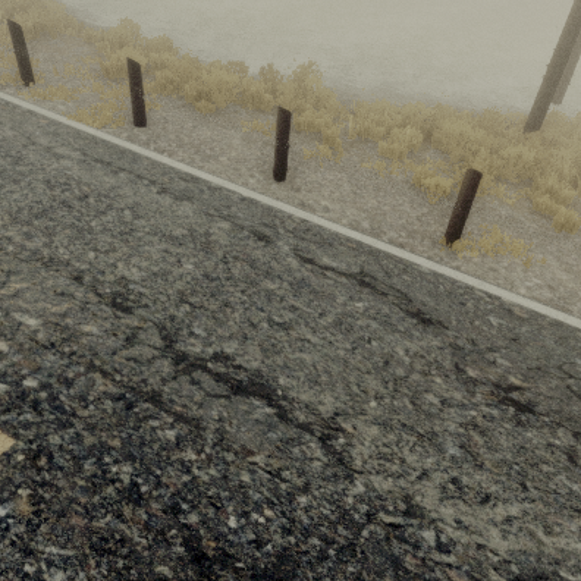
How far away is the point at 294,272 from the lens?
471 centimetres

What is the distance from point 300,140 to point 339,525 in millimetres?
5996

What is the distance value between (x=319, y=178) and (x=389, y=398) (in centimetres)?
386

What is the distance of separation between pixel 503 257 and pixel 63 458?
487 cm

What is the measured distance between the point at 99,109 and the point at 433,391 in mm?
6709

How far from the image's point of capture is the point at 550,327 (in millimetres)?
4446

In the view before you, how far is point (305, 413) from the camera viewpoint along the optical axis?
3.51m

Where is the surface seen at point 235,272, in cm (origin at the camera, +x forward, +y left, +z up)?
(463, 52, 20)

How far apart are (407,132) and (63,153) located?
197 inches

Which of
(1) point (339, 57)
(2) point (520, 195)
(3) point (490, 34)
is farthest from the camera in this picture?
(3) point (490, 34)

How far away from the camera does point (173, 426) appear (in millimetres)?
3372

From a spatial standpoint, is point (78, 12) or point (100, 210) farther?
point (78, 12)

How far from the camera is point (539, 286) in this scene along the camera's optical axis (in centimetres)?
515

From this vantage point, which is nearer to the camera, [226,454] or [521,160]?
[226,454]

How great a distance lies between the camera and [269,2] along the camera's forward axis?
58.4 feet

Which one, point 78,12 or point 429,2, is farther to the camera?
point 429,2

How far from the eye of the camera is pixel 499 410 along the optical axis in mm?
3651

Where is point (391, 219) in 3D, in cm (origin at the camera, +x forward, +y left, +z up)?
(597, -133, 95)

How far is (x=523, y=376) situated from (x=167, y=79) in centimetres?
775

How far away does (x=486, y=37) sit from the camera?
56.6 feet

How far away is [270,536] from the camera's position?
114 inches

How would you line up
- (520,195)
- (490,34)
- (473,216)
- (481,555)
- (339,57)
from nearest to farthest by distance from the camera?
1. (481,555)
2. (473,216)
3. (520,195)
4. (339,57)
5. (490,34)

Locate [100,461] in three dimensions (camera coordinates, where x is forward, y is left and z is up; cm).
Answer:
(317, 116, -103)
